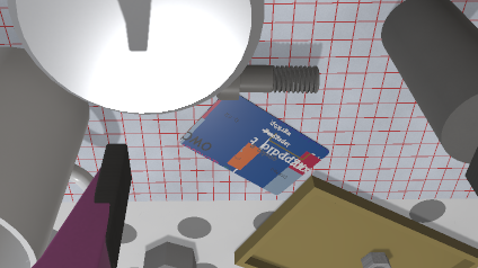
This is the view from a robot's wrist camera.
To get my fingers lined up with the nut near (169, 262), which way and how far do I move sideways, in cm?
Left: 5 centimetres
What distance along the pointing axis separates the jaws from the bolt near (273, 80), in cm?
12 centimetres
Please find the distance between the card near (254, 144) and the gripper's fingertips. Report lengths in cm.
18 centimetres
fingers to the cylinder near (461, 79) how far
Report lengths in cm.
10 centimetres
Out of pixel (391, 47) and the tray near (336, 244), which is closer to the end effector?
Pixel (391, 47)
